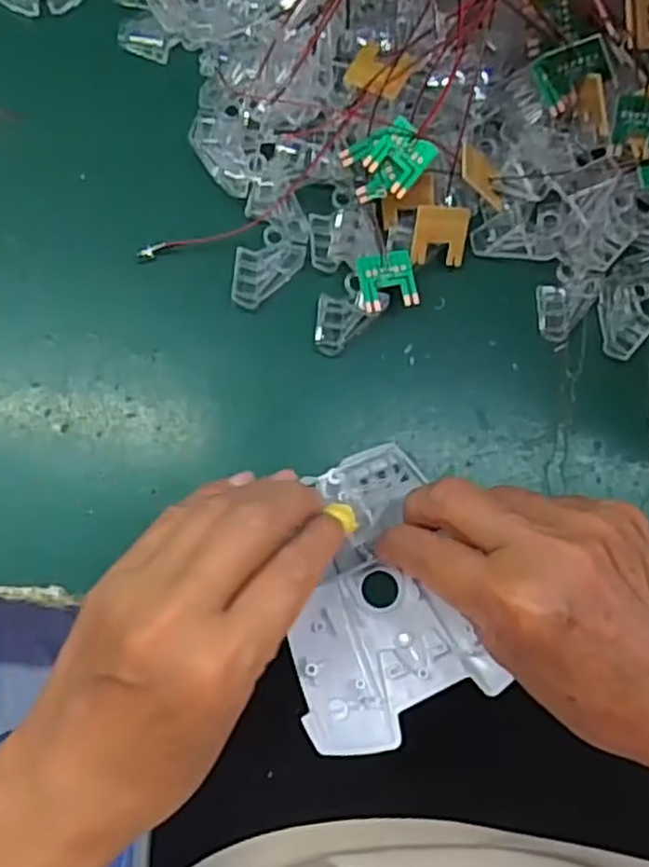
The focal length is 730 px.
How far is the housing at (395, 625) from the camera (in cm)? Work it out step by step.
Edges: (309, 478), (409, 708)
True size ≈ 10.4 cm
Size in pixels = √((409 - 309)² + (708 - 478)²) = 251 px
Distance = focal length · true size / size in pixels = 730 · 10.4 / 251 = 30.2 cm
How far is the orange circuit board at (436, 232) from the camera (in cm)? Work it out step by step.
Edges: (447, 206), (447, 266)
True size ≈ 2.7 cm
Size in pixels = 266 - 206 = 60 px
Distance = focal length · true size / size in pixels = 730 · 2.7 / 60 = 32.9 cm
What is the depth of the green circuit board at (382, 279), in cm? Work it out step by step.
Edges: (358, 293), (416, 282)
True size ≈ 2.6 cm
Size in pixels = √((416 - 358)² + (293 - 282)²) = 59 px
Distance = focal length · true size / size in pixels = 730 · 2.6 / 59 = 32.2 cm
